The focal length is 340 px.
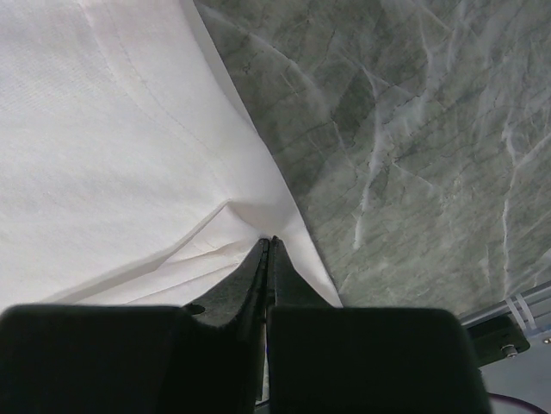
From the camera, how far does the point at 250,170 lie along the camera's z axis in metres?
0.13

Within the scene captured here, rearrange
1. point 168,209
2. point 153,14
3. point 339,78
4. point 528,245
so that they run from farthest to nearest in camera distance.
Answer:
point 528,245, point 168,209, point 339,78, point 153,14

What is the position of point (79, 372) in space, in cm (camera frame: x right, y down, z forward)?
(-1.8, 1.5, 3.0)

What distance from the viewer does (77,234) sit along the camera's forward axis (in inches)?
5.45

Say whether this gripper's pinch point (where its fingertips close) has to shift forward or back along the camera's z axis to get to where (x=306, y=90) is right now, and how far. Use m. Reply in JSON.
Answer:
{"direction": "back", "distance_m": 0.032}

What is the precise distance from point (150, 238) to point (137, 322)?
0.397 feet

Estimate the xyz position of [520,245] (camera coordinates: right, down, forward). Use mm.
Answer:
(141, 24, 199)

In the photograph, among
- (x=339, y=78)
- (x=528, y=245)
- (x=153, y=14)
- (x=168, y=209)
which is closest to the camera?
(x=153, y=14)

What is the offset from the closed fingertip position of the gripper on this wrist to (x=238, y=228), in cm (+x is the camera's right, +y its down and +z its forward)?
(-1.4, -0.8, 0.1)

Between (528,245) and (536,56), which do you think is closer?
(536,56)

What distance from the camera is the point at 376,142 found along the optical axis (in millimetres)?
136

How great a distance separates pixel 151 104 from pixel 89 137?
0.02 metres

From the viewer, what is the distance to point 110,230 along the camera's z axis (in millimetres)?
140

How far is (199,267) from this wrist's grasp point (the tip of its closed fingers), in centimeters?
4.0

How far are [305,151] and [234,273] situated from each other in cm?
5.8

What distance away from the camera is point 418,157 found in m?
0.14

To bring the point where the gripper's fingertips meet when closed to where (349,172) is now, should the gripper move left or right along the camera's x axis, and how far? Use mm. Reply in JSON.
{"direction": "right", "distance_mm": 34}

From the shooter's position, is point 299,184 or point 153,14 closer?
point 153,14

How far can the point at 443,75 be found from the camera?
0.12m

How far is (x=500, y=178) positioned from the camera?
158 mm

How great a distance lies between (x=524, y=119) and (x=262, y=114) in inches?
4.22

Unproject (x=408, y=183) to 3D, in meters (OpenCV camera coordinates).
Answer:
(0.057, -0.010, 0.153)

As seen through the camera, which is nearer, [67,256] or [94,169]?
[94,169]

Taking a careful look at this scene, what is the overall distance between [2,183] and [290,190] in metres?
0.11

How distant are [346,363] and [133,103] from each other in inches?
4.22

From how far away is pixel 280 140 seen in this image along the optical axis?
0.13 meters

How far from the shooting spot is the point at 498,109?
0.433ft
